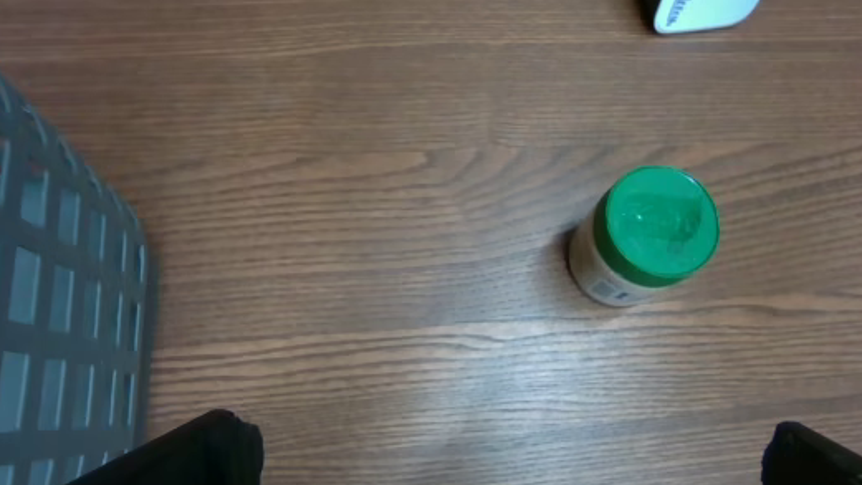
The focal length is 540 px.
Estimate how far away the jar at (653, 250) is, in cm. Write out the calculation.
Physical span ~ 6.2 cm
Endpoints: (604, 194), (681, 282)
Span in pixels = sqrt((681 - 604)**2 + (282 - 194)**2) = 117 px
Depth = focal length * physical span / span in pixels = 540 * 6.2 / 117 = 28.6 cm
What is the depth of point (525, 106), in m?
0.396
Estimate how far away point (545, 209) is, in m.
0.375
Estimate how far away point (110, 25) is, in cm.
37.1
